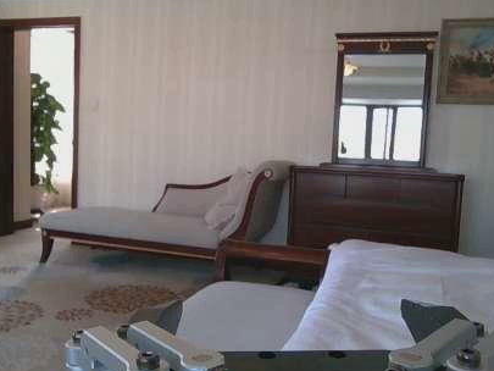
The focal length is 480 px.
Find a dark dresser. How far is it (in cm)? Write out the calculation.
Location: (339, 201)
Edge pixels: (290, 205), (459, 209)
Size in the image = sqrt((459 - 290)^2 + (209 - 205)^2) = 169 px
True size ≈ 111.9 cm
Depth = focal length * true size / size in the image = 480 * 111.9 / 169 = 317.8 cm
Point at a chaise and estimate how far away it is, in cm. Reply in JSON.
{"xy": [233, 208], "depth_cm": 338.1}
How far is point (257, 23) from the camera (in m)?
3.824
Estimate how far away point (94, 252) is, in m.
4.160
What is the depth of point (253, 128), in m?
3.907
